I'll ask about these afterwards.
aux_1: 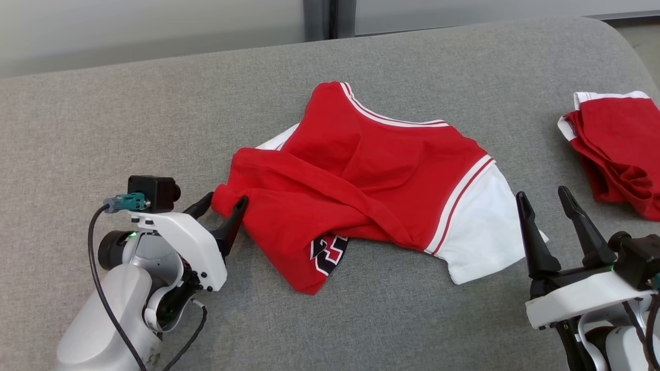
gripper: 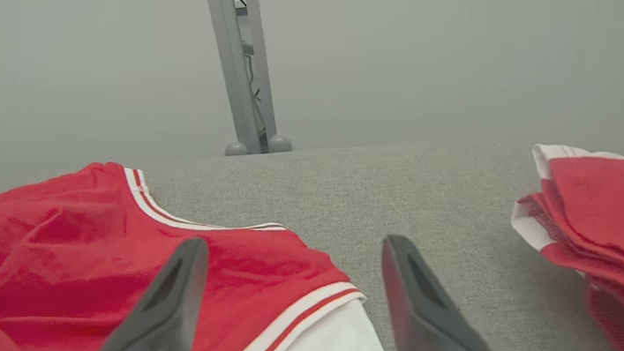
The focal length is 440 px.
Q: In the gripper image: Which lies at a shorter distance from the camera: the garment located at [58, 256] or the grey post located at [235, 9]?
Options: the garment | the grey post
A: the garment
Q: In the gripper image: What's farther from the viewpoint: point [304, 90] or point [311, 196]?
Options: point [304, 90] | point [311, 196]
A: point [304, 90]
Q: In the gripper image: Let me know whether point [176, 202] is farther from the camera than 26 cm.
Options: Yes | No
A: Yes
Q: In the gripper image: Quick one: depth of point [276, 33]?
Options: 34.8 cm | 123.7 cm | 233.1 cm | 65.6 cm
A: 65.6 cm
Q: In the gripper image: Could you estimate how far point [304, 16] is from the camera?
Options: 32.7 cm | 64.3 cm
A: 64.3 cm
